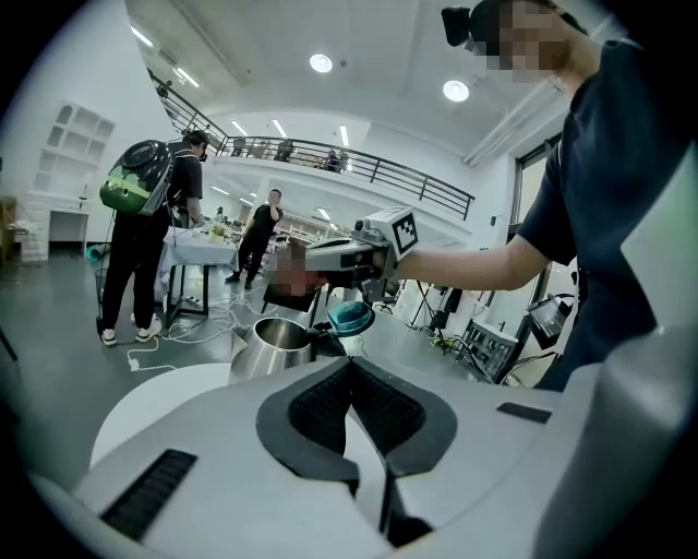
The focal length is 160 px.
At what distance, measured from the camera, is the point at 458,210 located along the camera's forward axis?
13.719 feet

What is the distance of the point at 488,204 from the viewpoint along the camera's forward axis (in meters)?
3.36

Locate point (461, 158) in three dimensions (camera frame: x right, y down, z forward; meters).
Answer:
(3.568, -3.756, 4.064)

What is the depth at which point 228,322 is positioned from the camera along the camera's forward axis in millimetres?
1543

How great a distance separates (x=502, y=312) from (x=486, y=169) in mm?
4051

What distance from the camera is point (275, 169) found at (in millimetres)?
4173

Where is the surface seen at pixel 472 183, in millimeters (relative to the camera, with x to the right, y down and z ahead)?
(3797, -2856, 4073)

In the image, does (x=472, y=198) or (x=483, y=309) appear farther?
(x=472, y=198)

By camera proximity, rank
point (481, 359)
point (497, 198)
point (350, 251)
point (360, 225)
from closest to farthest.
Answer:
point (350, 251)
point (360, 225)
point (481, 359)
point (497, 198)

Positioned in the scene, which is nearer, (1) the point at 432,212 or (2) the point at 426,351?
(2) the point at 426,351

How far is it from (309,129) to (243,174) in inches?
145.20

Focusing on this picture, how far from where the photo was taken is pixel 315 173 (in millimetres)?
4040

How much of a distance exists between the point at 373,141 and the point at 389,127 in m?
0.79

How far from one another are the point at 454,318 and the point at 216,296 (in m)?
4.97

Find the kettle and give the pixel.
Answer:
[266,347]

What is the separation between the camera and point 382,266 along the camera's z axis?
10.41 inches

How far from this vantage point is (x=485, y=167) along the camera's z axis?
3.56 metres

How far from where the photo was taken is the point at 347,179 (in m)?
4.01
